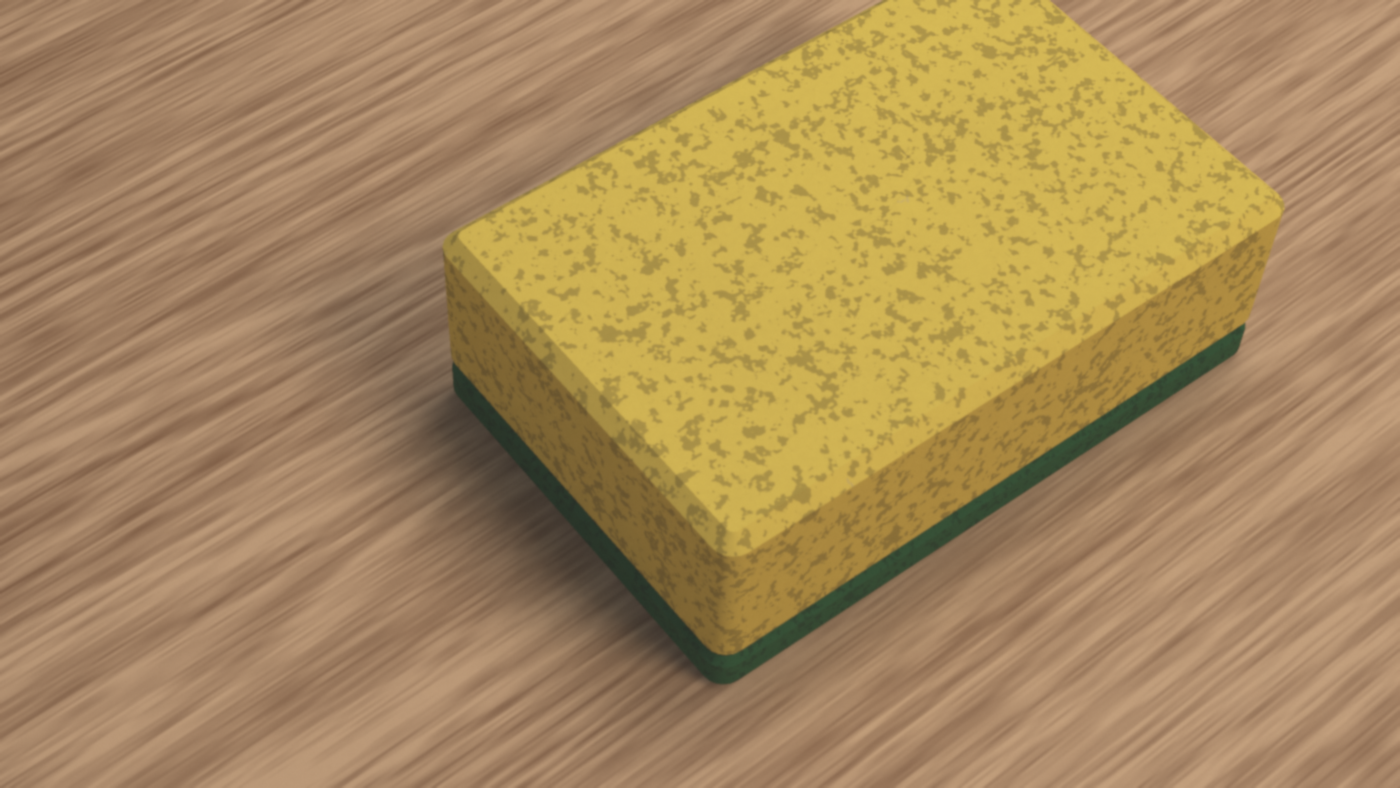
<question>camera to the spot at pixel (871, 458) distance pls</question>
<answer>292 millimetres</answer>
<question>Estimate the distance from the camera to the sponge at (850, 309).</question>
<answer>304 millimetres</answer>
<question>What's the distance from my viewpoint to the spot at pixel (1062, 384)?</question>
<answer>310 millimetres</answer>
